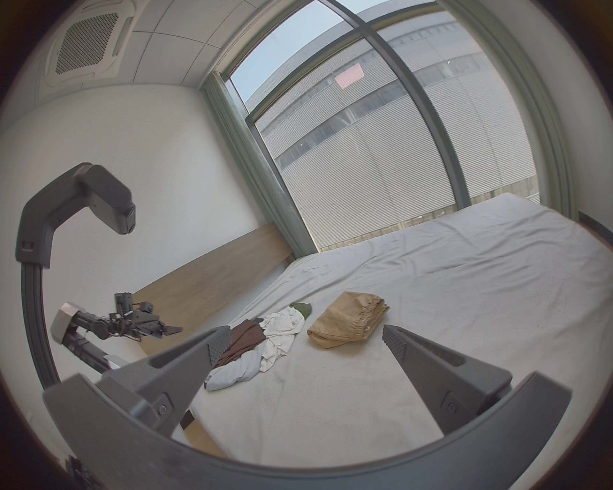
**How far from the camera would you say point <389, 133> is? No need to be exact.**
105 cm

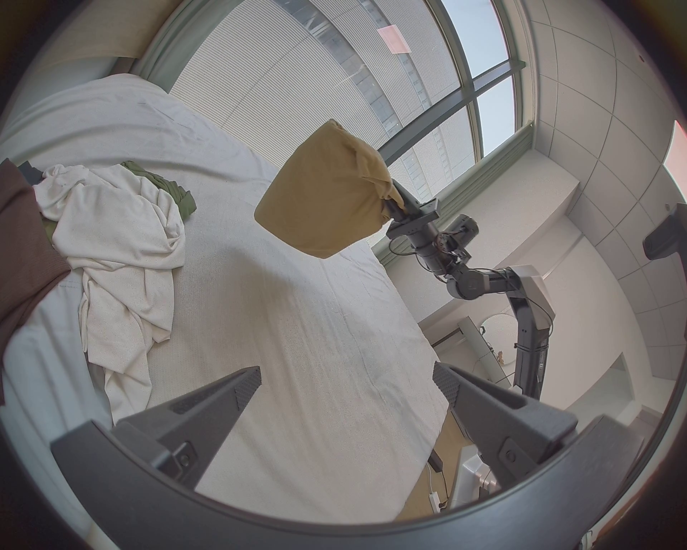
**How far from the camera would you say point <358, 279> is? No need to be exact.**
78 cm

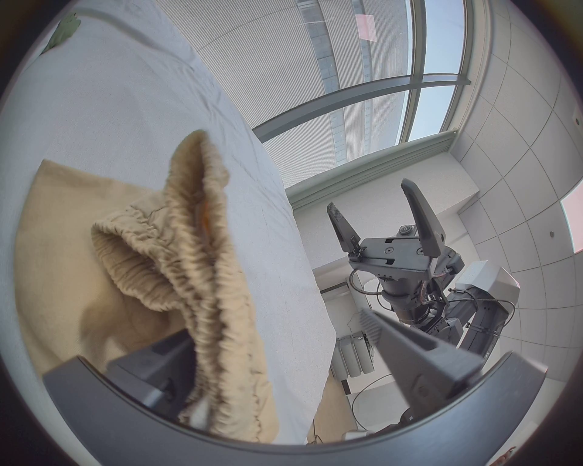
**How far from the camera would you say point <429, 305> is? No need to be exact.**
17 cm

